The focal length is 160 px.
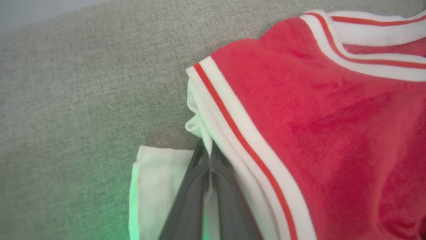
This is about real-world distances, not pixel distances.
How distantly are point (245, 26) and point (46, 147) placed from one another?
0.16m

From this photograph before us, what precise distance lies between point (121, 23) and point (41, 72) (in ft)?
0.21

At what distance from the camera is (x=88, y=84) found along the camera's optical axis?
10.9cm

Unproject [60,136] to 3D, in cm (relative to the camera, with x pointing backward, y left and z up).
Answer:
(-10.3, 9.9, -1.4)

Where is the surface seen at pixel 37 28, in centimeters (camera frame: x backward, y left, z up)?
(-11.1, 12.7, 6.3)

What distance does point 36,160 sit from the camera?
0.325 ft

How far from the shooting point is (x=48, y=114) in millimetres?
104

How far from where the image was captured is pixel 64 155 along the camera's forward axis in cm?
10.2

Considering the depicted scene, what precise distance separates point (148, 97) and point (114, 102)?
0.074ft

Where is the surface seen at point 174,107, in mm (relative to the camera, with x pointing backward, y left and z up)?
(-113, 26, 5)

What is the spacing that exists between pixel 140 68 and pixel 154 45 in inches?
0.79

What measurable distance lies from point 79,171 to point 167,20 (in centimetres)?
11.9

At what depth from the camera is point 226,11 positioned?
126mm

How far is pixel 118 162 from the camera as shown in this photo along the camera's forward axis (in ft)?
0.34

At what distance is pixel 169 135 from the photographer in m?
0.11

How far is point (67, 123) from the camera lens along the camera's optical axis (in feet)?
0.34

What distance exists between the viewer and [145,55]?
11.5 centimetres

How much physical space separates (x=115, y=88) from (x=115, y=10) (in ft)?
0.20
